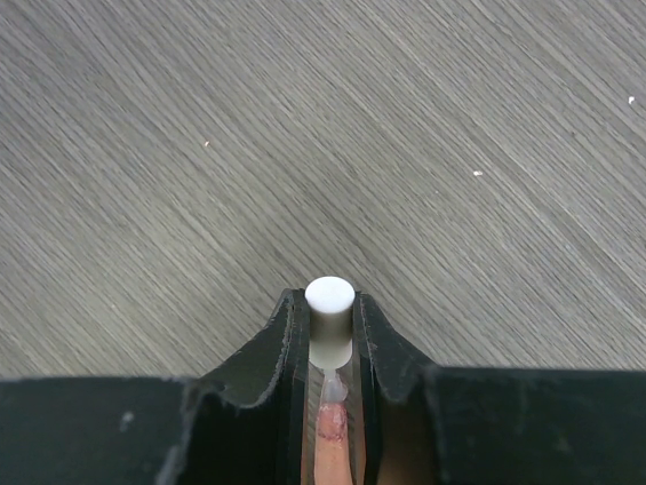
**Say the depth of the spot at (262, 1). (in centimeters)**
About 19.1cm from the camera.

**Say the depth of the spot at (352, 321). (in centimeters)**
About 12.6cm from the camera.

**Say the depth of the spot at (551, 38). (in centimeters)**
About 18.7cm from the camera.

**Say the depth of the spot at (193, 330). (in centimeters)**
About 18.0cm from the camera.

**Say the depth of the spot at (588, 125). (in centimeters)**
About 18.3cm from the camera.

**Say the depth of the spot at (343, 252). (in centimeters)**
About 18.1cm from the camera.

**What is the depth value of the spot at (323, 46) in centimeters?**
The depth is 18.9cm.

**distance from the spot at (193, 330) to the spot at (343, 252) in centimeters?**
Looks like 6.7cm.

